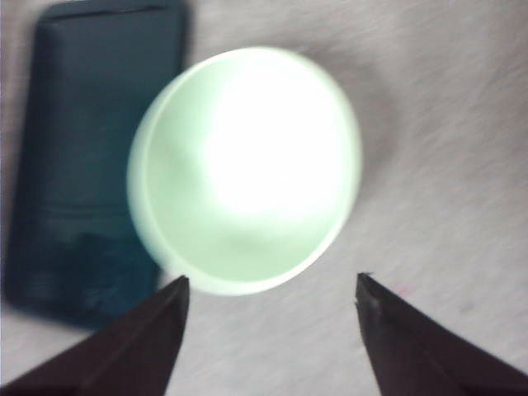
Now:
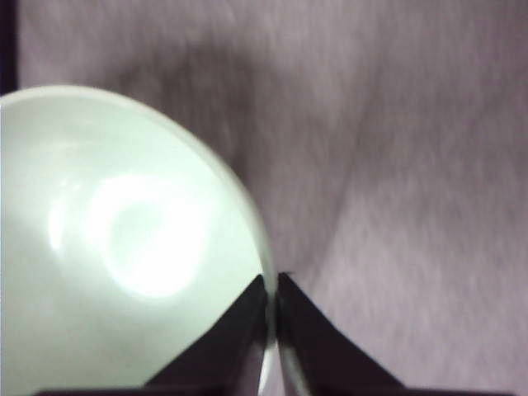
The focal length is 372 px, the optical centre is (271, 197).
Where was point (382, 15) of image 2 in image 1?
[418, 32]
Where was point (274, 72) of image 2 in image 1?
[349, 70]
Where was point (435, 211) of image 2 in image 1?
[462, 151]
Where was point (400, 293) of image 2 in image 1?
[441, 210]
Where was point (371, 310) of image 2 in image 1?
[420, 224]
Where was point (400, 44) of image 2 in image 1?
[431, 48]
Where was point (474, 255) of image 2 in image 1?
[492, 179]
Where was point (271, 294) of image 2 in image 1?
on the gripper
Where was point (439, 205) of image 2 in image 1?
[464, 147]
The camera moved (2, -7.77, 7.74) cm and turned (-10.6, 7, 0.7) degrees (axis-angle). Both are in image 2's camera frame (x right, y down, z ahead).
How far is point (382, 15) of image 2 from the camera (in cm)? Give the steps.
Same point in image 1: (418, 32)
Lens distortion: small
Corrected for the turn = (418, 32) rotated by (10.6, -7, -0.7) degrees = (378, -51)
Shift in y = -51 - 15 = -66 px
Pixels from centre = -51 - 197 = -248 px
Depth = (focal length * move down - pixels from centre * move ahead) / shift = (372 * (-7.77) - (-248) * 7.74) / (-66) = (-2890.44 - (-1919.52)) / (-66) = -970.92 / (-66) = 14.7 cm
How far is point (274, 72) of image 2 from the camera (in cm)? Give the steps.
Same point in image 1: (349, 70)
Lens distortion: small
Corrected for the turn = (349, 70) rotated by (10.6, -7, -0.7) degrees = (305, -11)
Shift in y = -11 - 72 = -83 px
Pixels from centre = -11 - 197 = -208 px
Depth = (focal length * move down - pixels from centre * move ahead) / shift = (372 * (-7.77) - (-208) * 7.74) / (-83) = (-2890.44 - (-1609.92)) / (-83) = -1280.52 / (-83) = 15.4 cm
